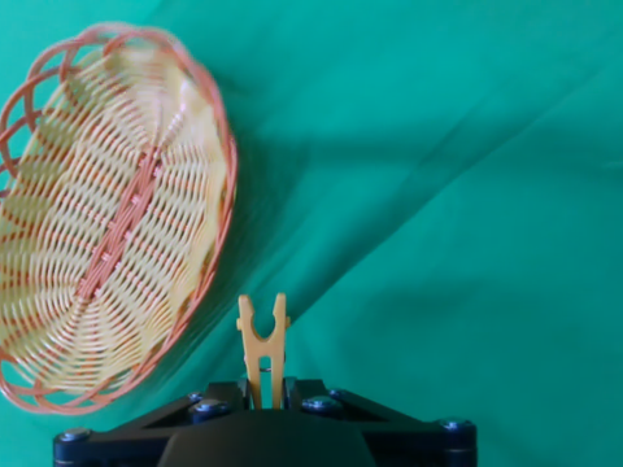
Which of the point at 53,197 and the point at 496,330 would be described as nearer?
the point at 496,330

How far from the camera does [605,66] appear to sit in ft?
0.816

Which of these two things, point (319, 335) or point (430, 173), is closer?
point (430, 173)

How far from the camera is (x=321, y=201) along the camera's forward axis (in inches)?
11.63

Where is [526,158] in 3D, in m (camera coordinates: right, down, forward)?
(0.094, -0.033, 0.263)

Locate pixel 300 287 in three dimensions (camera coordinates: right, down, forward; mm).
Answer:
(-6, 28, 305)

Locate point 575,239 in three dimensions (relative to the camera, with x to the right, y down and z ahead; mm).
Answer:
(114, 2, 262)

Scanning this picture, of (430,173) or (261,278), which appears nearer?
(430,173)

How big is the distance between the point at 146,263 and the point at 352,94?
0.484 feet

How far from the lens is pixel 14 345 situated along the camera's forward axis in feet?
1.118

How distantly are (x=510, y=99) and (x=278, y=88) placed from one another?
0.109 meters

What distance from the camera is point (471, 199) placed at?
27.3 cm

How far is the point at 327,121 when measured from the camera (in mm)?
288

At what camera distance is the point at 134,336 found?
1.085 feet

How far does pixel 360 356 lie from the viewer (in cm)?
30.1

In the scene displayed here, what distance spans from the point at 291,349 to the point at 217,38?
0.168m

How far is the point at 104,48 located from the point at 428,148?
0.548ft

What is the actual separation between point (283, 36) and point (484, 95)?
100mm

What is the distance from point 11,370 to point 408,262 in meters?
0.262

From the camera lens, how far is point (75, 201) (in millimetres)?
336

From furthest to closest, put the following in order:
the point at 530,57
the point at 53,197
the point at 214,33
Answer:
the point at 53,197
the point at 214,33
the point at 530,57

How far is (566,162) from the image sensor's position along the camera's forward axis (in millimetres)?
258

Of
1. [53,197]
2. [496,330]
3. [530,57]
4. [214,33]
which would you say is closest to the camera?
[530,57]
